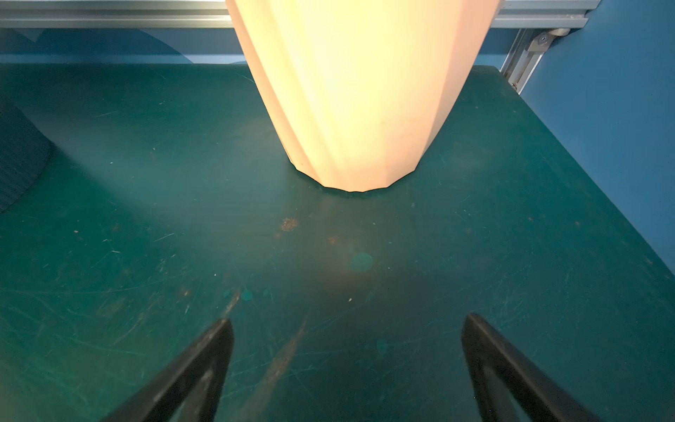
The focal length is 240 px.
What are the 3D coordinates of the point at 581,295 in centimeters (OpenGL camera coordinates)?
(17.2, -6.9, -16.8)

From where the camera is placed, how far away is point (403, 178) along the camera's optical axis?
0.237 meters

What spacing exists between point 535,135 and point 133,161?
0.453 metres

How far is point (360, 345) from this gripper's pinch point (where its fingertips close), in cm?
7.1

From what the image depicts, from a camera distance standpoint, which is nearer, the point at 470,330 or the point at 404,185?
the point at 470,330

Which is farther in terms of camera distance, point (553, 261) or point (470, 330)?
point (553, 261)

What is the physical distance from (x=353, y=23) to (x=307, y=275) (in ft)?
0.496

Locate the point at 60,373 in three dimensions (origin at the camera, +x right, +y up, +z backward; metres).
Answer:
(-0.168, -0.101, -0.142)

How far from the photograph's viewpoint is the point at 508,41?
35.7cm

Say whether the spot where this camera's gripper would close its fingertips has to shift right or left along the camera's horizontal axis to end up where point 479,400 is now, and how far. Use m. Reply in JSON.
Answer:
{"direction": "right", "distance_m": 0.048}

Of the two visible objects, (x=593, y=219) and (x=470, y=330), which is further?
(x=593, y=219)

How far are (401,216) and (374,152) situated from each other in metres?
0.066

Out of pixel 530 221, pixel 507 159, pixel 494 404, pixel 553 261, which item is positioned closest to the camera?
pixel 494 404

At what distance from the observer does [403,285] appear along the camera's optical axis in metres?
0.173

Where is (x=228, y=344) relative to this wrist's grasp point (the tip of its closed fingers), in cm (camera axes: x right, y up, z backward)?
(-4.5, -0.8, -0.3)

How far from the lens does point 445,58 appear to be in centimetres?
12.8

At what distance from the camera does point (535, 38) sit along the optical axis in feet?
1.084

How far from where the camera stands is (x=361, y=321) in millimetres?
159

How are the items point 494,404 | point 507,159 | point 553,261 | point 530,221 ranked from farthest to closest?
point 507,159 > point 530,221 > point 553,261 > point 494,404

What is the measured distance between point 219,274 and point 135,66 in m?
0.402

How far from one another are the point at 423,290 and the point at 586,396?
0.322ft

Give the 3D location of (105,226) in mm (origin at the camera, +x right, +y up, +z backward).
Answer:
(-202, -27, -203)

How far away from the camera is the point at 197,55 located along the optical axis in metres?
0.385

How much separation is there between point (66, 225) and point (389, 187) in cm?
28.8

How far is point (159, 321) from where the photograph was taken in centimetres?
15.9

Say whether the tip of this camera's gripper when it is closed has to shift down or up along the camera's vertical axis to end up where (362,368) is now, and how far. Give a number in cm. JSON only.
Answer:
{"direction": "down", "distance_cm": 4.9}

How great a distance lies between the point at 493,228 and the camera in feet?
0.662
